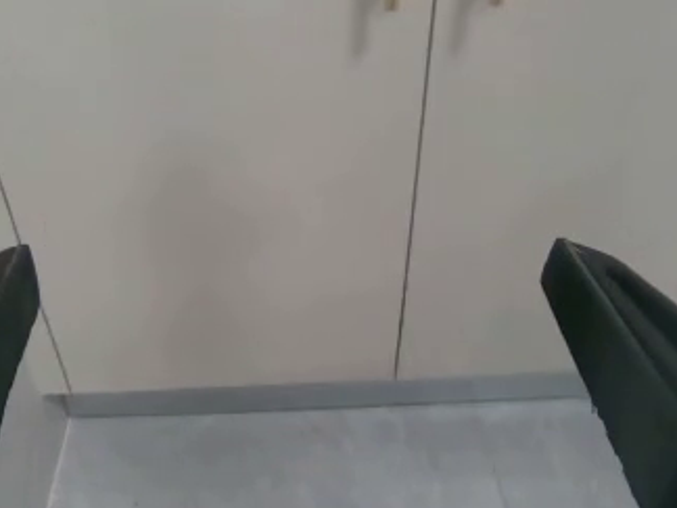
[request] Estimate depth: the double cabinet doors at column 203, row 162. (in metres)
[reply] about 0.617 metres
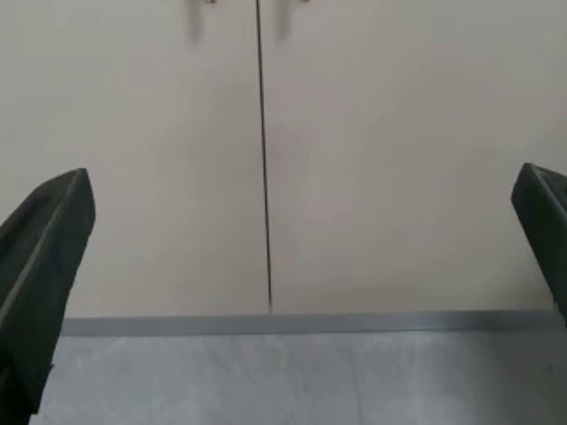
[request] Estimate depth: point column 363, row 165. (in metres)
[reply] about 0.616 metres
